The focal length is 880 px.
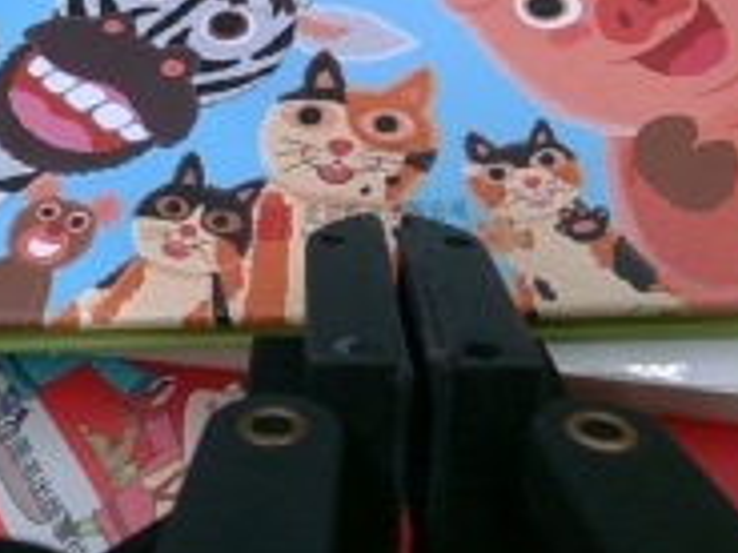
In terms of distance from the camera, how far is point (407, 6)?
6.73 inches

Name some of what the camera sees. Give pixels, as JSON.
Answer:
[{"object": "red book", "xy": [54, 442]}]

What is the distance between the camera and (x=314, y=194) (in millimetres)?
143

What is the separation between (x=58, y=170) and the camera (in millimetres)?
152

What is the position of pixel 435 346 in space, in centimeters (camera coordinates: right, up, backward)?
(0.6, -0.6, -8.0)

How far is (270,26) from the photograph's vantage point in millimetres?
169

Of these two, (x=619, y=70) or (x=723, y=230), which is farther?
(x=619, y=70)

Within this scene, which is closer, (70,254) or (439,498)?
(439,498)

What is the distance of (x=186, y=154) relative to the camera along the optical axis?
153 mm

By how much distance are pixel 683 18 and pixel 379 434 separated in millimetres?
126

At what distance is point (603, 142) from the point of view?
0.15m

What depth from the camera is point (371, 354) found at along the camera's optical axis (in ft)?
0.25

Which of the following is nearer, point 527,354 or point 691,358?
point 527,354

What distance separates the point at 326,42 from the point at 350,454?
109 mm

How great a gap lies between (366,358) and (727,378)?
0.07m

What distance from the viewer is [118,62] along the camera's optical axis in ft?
0.54

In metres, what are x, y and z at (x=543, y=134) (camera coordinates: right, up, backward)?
(0.030, 0.025, -0.151)

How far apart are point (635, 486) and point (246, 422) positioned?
0.03 metres
